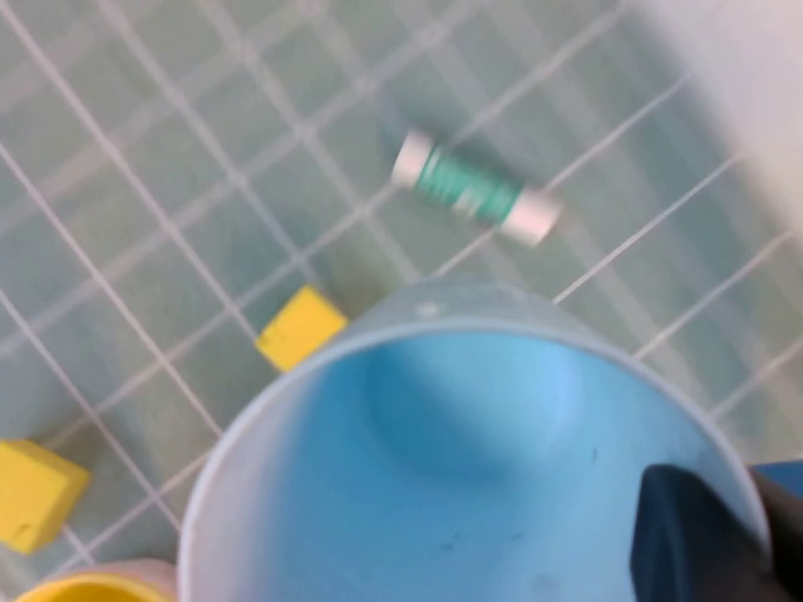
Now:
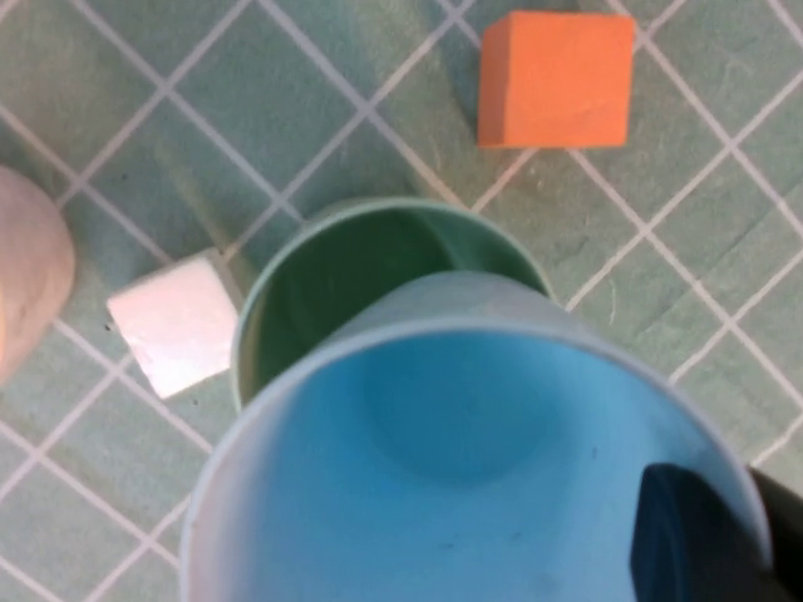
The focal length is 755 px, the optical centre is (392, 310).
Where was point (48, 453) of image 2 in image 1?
out of view
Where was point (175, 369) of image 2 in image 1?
out of view
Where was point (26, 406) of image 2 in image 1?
out of view
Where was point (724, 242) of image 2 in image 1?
out of view
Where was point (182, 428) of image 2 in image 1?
out of view
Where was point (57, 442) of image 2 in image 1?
out of view
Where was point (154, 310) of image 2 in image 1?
out of view
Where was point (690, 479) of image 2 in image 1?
on the gripper
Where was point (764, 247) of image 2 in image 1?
out of view
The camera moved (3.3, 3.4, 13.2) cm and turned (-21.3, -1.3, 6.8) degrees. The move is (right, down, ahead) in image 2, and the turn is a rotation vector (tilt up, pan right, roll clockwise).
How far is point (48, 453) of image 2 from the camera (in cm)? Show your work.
In image 1: out of view, so can't triangulate
Estimated depth: about 27.6 cm
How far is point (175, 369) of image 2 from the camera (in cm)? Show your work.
In image 1: out of view, so can't triangulate
Estimated depth: about 23.3 cm
